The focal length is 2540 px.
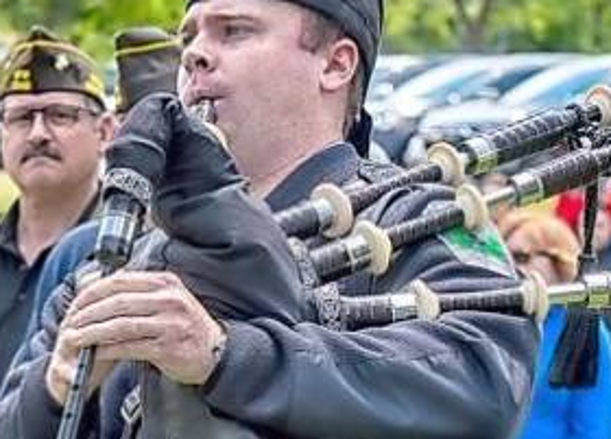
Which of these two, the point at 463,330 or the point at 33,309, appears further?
the point at 33,309

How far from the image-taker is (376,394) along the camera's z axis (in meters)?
3.24

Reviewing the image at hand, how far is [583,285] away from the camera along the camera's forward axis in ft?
11.7

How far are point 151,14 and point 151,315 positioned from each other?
10.2 metres

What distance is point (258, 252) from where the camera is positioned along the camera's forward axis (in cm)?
320

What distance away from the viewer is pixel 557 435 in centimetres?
744

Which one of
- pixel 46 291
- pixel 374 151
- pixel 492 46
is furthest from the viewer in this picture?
pixel 492 46

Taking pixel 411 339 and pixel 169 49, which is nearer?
pixel 411 339

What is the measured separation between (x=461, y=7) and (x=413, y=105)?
13.6 ft

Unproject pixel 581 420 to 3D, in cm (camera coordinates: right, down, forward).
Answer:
(81, 59, 743)

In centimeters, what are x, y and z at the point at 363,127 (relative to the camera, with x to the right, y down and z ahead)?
(9, -14, 380)

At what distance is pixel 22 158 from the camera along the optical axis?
5676 millimetres

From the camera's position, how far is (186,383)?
3199 millimetres

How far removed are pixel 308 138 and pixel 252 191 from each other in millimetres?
112

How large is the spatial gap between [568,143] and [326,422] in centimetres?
71

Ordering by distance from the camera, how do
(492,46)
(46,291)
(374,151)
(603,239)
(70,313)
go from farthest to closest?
(492,46) > (603,239) > (46,291) > (374,151) > (70,313)

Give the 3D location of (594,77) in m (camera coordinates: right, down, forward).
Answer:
(3.38, -1.66, 29.65)

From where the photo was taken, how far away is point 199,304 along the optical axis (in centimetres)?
317

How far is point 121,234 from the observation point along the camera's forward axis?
3.08 m

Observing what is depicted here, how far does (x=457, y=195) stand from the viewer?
3517 millimetres

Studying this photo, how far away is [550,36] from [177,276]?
45.7 meters

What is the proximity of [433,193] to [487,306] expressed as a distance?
20 centimetres
